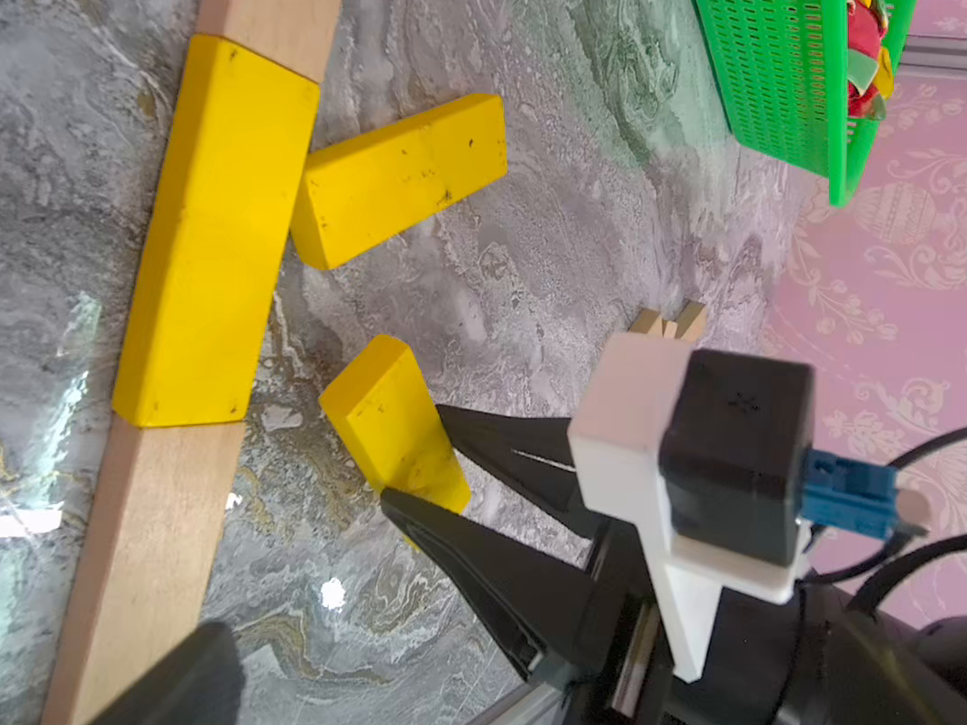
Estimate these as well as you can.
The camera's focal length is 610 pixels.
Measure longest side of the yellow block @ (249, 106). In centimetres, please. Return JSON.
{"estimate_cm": 9.0}
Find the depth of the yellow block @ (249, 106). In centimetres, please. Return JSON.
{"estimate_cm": 15.2}
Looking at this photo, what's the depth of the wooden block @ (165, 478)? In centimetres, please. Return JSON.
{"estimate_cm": 15.8}
